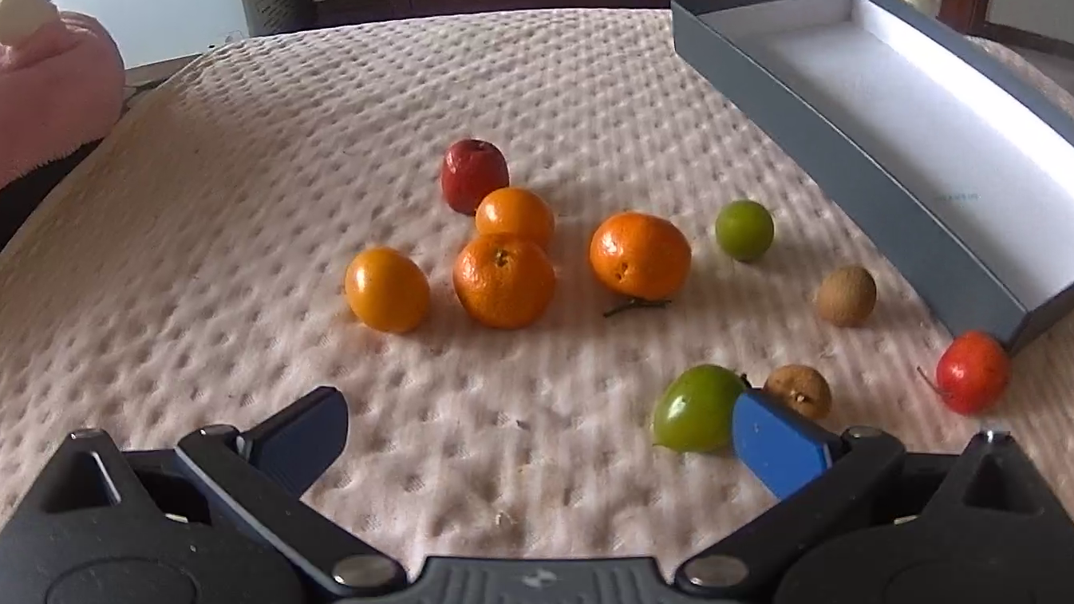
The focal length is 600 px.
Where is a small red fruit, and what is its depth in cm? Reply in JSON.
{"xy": [973, 371], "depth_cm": 16.9}
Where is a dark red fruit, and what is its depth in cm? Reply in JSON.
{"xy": [474, 174], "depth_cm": 27.8}
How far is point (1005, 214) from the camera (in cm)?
26.0
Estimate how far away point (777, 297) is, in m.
0.238
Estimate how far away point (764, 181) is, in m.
0.307
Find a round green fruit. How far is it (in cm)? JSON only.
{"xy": [744, 230], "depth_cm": 24.4}
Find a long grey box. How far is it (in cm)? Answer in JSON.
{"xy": [831, 122], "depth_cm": 26.2}
